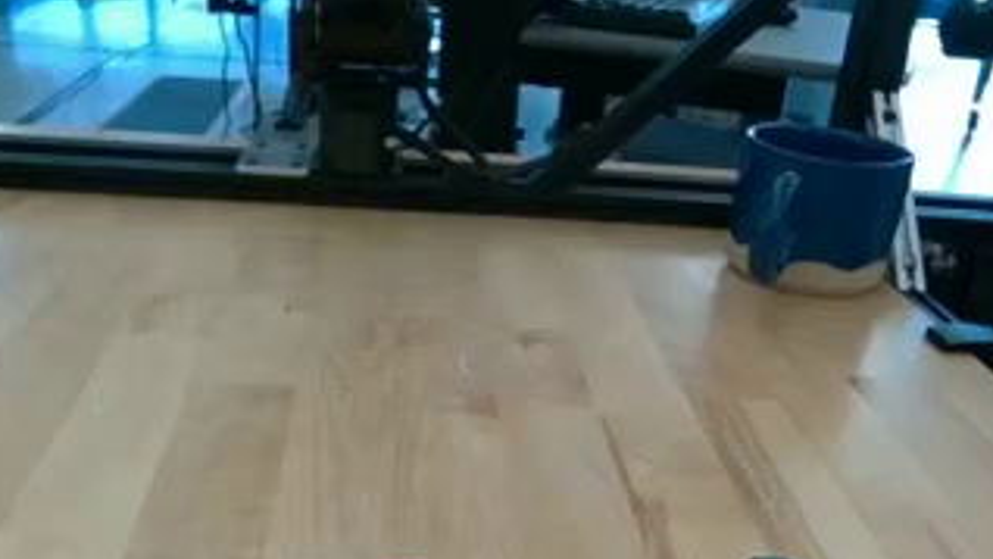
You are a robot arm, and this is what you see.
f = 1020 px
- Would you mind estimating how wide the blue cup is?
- 9.5 cm wide.
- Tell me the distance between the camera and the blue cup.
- 59.8 cm, roughly.
